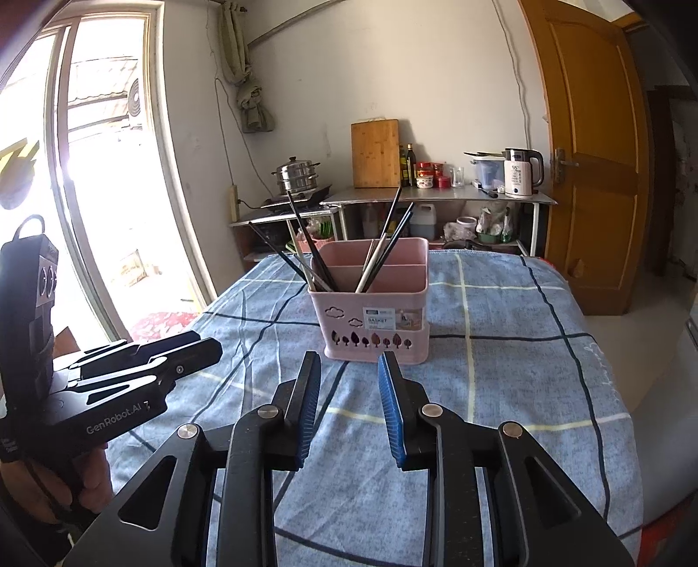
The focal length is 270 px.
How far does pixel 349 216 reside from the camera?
4.790ft

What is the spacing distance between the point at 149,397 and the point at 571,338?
47.9 cm

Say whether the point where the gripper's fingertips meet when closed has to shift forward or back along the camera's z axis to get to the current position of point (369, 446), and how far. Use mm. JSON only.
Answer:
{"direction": "forward", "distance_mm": 119}

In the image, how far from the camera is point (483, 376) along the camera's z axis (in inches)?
11.59

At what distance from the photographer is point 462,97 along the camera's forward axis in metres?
1.185

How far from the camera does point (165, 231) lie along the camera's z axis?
138.0cm

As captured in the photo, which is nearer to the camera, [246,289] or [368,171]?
[246,289]

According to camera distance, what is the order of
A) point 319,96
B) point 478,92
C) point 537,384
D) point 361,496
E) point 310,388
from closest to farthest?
point 310,388
point 361,496
point 537,384
point 478,92
point 319,96

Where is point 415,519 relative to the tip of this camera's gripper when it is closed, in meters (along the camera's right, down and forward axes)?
(0.058, 0.162, 0.039)

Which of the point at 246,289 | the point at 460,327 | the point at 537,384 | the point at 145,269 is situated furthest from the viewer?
the point at 145,269

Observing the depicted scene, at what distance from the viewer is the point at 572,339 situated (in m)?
0.296

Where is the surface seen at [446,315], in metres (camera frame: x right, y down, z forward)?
(0.161, 0.036, 0.415)

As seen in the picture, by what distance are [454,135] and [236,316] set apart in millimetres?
1563

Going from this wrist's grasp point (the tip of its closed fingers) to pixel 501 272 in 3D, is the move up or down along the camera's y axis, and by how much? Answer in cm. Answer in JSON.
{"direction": "up", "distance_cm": 8.1}

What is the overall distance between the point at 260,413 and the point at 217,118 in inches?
72.56

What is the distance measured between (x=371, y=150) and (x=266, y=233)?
0.862 meters

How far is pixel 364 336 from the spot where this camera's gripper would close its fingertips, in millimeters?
222

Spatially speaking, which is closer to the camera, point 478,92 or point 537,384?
point 537,384

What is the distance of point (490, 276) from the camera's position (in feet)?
1.650

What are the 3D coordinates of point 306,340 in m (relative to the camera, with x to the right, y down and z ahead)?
(-0.065, 0.075, 0.421)

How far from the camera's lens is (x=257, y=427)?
7.1cm

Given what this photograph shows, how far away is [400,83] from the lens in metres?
1.261

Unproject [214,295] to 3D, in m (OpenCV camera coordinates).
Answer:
(-0.839, 0.018, 1.557)

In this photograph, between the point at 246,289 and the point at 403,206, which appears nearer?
the point at 246,289

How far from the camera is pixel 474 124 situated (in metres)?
1.252

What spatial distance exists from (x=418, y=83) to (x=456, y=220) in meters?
0.909

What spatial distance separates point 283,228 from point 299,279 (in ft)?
3.670
